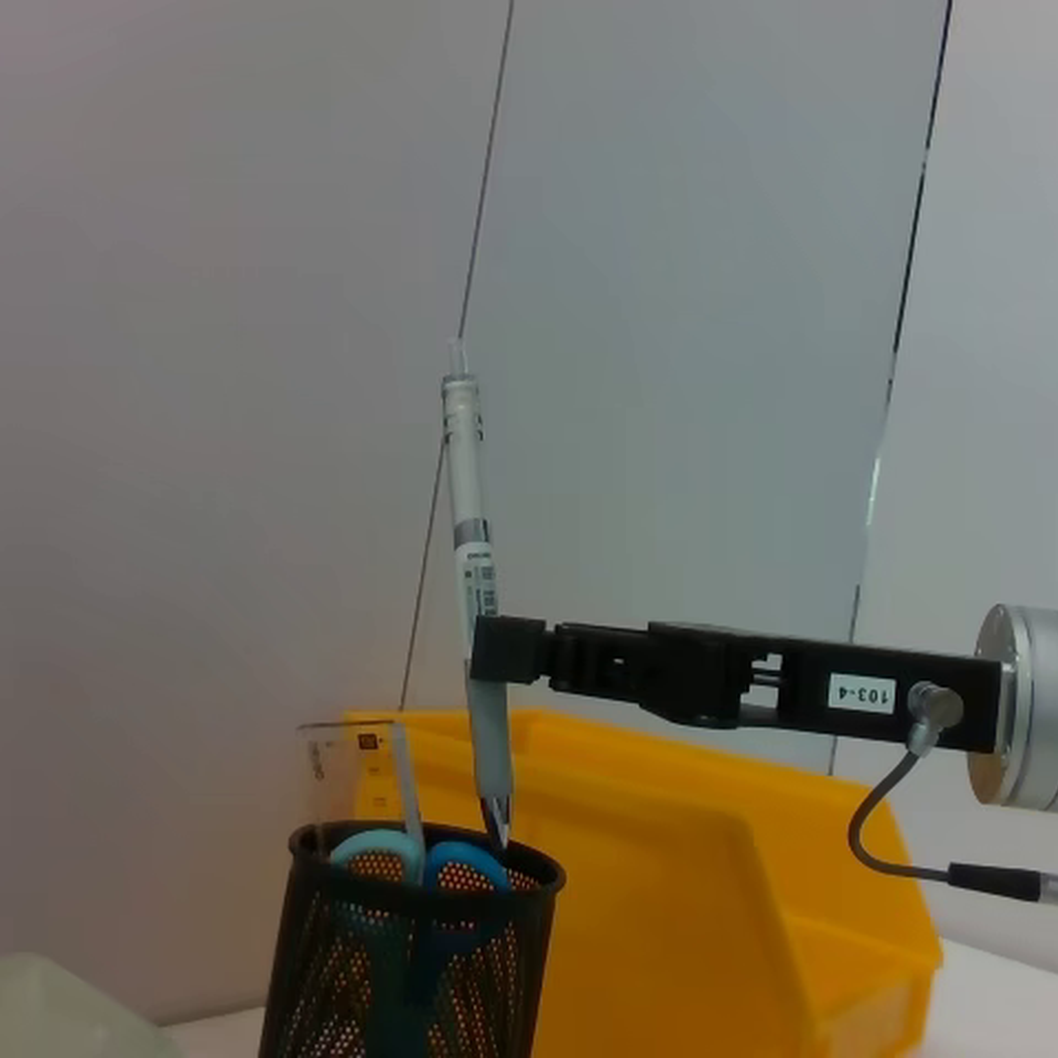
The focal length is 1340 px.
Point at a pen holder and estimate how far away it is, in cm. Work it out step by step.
Position in the image: (389, 968)
Edges: (278, 941), (544, 962)
Size in the image = sqrt((544 - 278)**2 + (962 - 941)**2) = 267 px
Physical size ~ 7.5 cm
Depth = focal length * physical size / size in the image = 1340 * 7.5 / 267 = 37.6 cm
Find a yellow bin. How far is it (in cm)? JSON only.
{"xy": [724, 926], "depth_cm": 45.7}
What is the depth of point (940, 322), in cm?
89.7
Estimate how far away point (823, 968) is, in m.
0.560
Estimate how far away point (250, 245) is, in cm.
50.2
